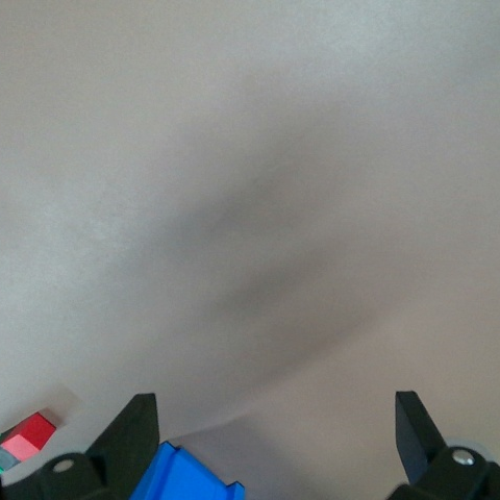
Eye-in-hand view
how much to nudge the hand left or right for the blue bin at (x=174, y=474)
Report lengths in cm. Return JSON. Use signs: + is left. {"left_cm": 15.0}
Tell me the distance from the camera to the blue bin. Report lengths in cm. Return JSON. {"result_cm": 50.8}
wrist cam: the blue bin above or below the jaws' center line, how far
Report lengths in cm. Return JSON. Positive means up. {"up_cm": -26.2}
